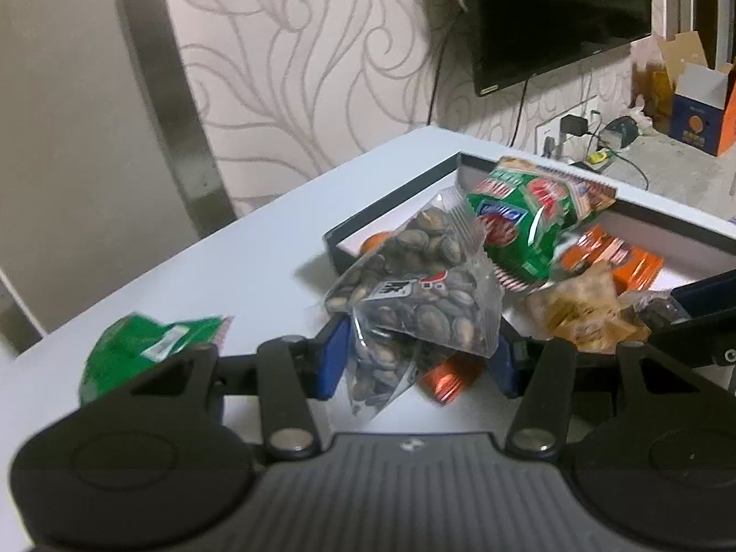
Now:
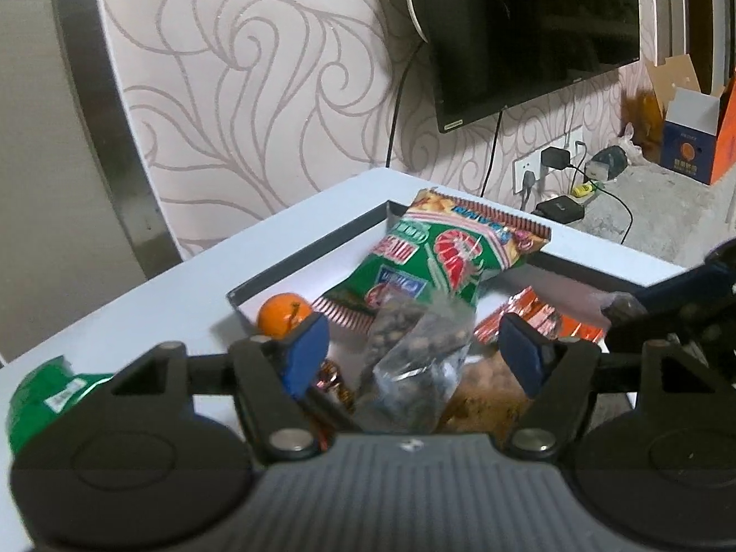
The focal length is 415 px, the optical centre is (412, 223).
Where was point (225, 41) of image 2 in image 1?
[277, 3]
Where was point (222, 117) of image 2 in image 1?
[274, 77]
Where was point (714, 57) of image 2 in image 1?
[718, 35]
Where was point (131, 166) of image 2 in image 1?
[188, 122]
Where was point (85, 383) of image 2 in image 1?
[187, 330]
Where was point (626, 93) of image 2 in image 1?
[637, 67]
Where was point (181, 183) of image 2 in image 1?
[233, 141]
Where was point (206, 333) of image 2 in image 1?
[290, 277]
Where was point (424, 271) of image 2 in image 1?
[522, 204]
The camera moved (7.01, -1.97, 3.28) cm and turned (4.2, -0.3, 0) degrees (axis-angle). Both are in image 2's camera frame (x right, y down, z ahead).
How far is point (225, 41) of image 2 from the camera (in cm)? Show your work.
Same point in image 1: (277, 3)
Lens distortion: too large to triangulate
Depth ≈ 47.8 cm
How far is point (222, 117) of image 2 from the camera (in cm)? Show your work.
Same point in image 1: (274, 77)
Lens distortion: too large to triangulate
Depth ≈ 51.4 cm
